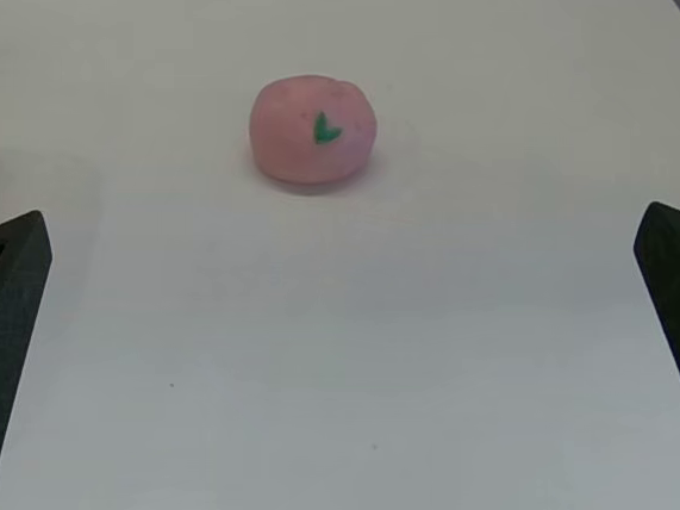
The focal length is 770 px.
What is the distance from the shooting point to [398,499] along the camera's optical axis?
0.269 meters

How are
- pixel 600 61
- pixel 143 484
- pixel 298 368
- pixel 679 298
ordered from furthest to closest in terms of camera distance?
pixel 600 61 → pixel 298 368 → pixel 143 484 → pixel 679 298

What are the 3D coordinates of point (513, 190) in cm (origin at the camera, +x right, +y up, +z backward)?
(8.8, 3.3, -40.4)

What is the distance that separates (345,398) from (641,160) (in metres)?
0.234

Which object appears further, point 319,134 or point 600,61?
point 600,61

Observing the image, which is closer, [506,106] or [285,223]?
[285,223]

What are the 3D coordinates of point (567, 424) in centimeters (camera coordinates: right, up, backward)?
(8.5, -6.4, -29.9)

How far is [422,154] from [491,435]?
0.178 m

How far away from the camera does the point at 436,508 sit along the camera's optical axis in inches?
10.55

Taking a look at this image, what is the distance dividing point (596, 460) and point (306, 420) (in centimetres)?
10.6

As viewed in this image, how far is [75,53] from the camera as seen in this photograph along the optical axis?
0.477 meters

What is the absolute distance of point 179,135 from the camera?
419 mm

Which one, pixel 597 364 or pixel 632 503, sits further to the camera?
pixel 597 364

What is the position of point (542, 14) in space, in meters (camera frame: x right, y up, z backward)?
(0.141, 0.169, -0.558)

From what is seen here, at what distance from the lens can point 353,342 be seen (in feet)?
1.051

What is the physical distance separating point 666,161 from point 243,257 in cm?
24.1

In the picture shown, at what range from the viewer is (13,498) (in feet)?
0.835

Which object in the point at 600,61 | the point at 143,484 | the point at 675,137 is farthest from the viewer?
the point at 600,61

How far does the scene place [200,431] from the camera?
0.924ft

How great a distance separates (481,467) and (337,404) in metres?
0.057

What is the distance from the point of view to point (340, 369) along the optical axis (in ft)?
1.015

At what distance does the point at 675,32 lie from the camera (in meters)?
0.549

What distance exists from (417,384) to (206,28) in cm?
31.5
